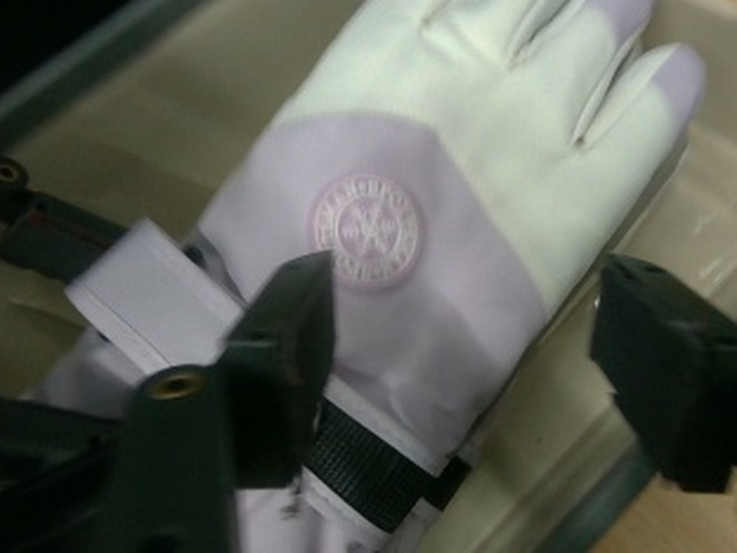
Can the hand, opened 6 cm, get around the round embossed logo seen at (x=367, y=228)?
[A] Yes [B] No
[A] Yes
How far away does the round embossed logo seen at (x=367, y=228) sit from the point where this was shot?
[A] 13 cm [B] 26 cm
[A] 13 cm
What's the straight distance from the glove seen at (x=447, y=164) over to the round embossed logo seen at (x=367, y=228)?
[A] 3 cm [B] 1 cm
[A] 3 cm
